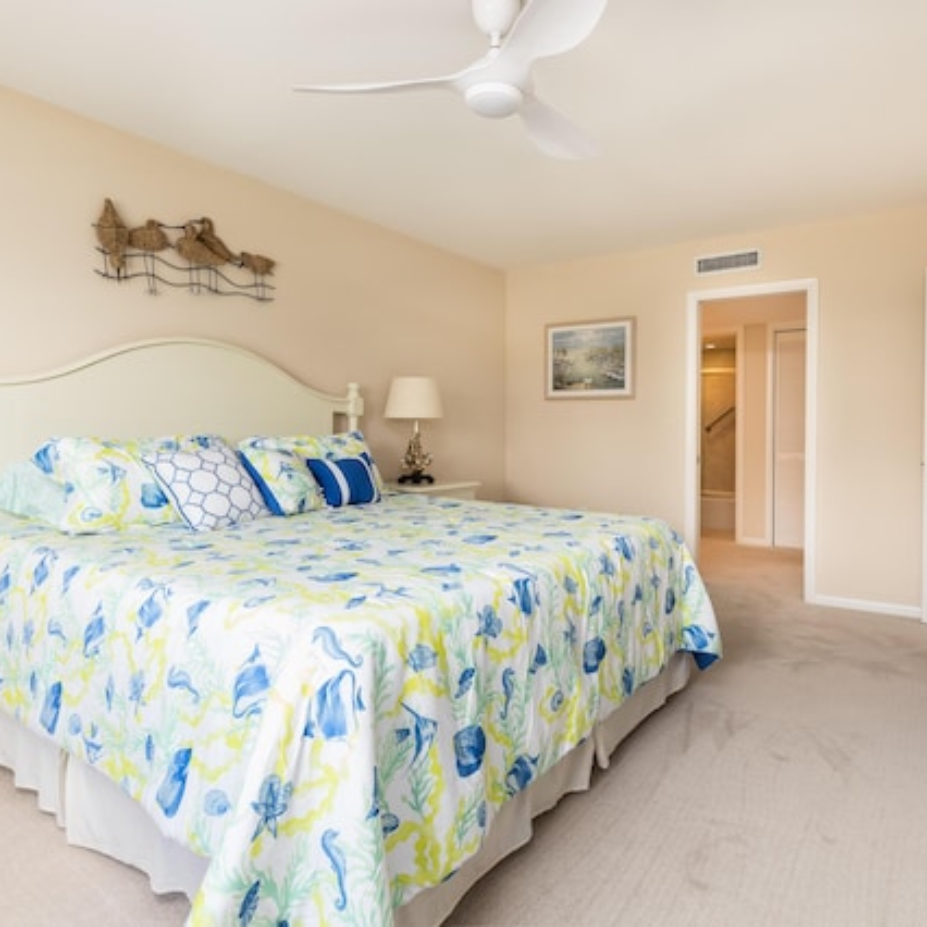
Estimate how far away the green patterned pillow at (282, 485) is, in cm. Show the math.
Opposite edges: (238, 448), (324, 506)
True span ≈ 43.1 cm
Apparent span = √((324 - 238)² + (506 - 448)²) = 104 px
Focal length ≈ 650 px
Depth = focal length · true span / apparent span = 650 · 43.1 / 104 = 269.4 cm
